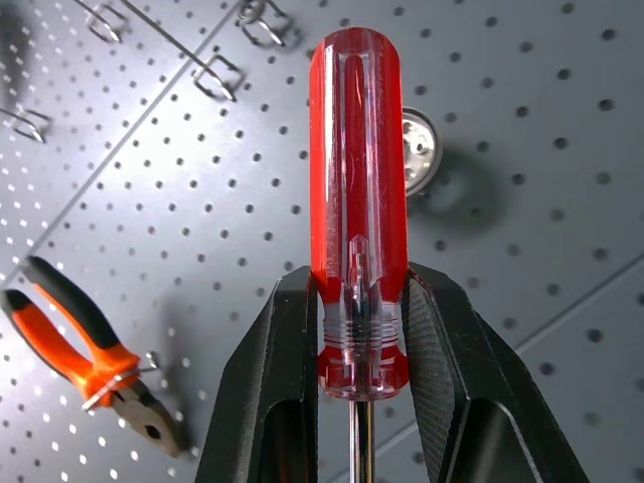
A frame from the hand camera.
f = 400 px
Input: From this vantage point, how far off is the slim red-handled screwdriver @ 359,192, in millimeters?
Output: about 94 millimeters
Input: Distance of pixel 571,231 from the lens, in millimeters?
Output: about 181 millimeters
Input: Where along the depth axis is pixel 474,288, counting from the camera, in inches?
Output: about 7.6 inches
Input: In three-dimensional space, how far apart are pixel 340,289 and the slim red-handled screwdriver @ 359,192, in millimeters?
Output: about 23 millimeters
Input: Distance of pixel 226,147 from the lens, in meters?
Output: about 0.269 meters
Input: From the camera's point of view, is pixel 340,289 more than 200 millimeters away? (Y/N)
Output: N
